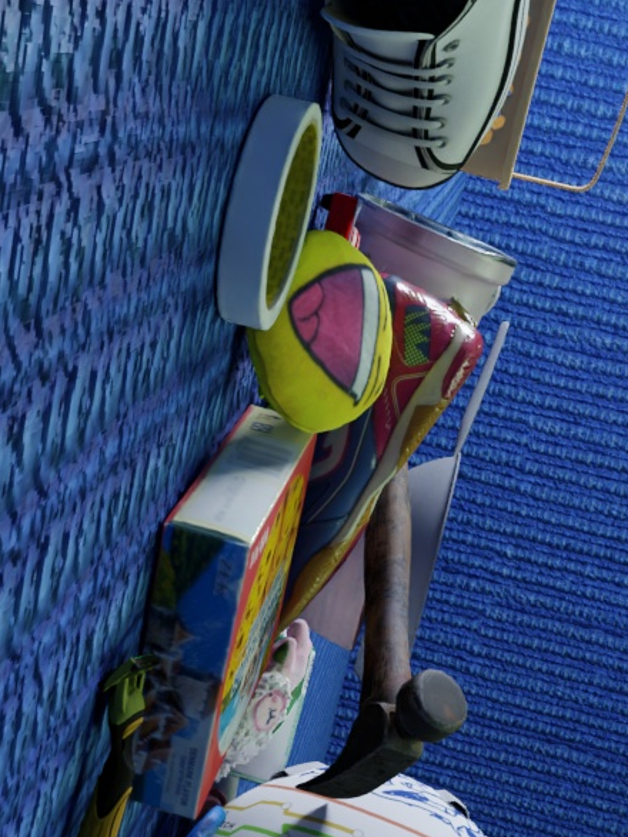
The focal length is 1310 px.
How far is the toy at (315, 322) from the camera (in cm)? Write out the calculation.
Edge pixels: (319, 229), (319, 433)
Actual span: about 9.6 cm
Apparent span = 433 - 229 = 204 px
Distance = focal length * actual span / apparent span = 1310 * 9.6 / 204 = 61.6 cm
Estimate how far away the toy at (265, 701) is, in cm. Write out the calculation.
Edge pixels: (303, 619), (242, 777)
Actual span: about 10.2 cm
Apparent span = sqrt((303 - 242)^2 + (777 - 619)^2) = 169 px
Distance = focal length * actual span / apparent span = 1310 * 10.2 / 169 = 79.1 cm
